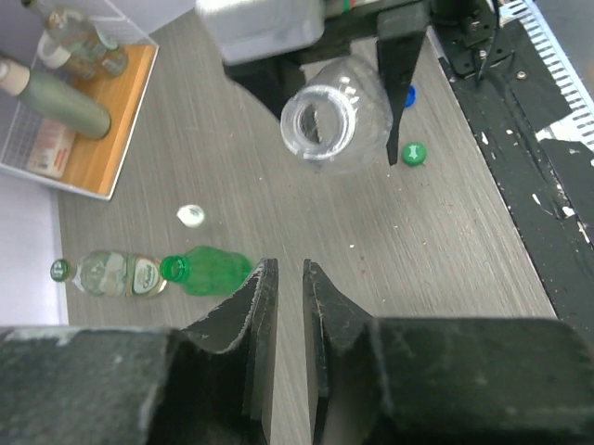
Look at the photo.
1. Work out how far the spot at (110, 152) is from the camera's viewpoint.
roughly 64.7 cm
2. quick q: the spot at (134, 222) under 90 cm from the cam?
yes
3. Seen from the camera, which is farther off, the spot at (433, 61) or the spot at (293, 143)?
the spot at (433, 61)
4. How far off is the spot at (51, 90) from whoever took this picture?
roughly 56.0 cm
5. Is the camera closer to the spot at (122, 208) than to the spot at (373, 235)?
no
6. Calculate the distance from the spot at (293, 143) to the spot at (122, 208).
roughly 56.2 cm
